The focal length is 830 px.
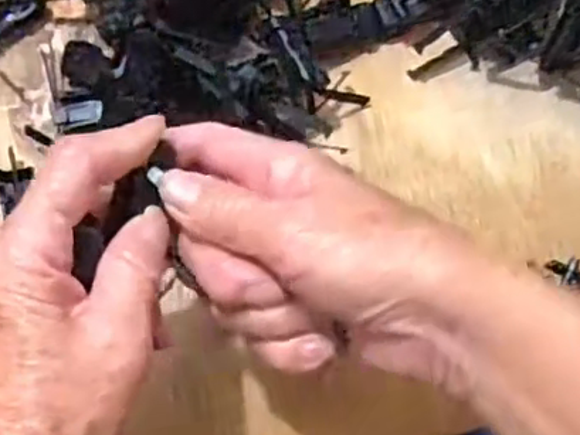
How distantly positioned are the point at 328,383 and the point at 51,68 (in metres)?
0.219

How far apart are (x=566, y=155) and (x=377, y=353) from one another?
217 mm

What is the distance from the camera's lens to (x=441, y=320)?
0.888 feet

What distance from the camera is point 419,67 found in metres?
0.460

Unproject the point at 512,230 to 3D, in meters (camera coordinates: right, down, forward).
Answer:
(0.116, 0.006, 0.439)

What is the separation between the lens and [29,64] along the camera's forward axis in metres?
0.449

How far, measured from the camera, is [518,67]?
458 mm

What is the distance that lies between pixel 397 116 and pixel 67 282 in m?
0.243

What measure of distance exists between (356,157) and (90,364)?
230 mm

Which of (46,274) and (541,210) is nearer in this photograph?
(46,274)

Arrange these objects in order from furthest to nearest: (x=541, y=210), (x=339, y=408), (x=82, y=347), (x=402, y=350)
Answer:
(x=541, y=210), (x=339, y=408), (x=402, y=350), (x=82, y=347)

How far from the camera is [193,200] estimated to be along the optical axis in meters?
0.295

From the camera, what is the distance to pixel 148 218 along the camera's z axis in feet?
0.976

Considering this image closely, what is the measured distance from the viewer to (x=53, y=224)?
0.261 metres

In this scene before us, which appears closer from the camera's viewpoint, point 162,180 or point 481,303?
point 481,303

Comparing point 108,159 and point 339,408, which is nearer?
point 108,159

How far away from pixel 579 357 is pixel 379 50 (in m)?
0.247

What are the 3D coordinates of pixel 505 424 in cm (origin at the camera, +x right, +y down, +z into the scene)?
(7.0, 6.7, 27.7)

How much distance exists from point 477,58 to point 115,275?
26.6cm

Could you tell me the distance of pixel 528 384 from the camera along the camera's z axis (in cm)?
26.6

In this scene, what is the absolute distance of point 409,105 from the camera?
0.456m

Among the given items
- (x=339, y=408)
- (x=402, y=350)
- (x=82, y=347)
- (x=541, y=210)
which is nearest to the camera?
(x=82, y=347)

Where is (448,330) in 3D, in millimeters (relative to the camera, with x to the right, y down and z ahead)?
(51, 37, 273)
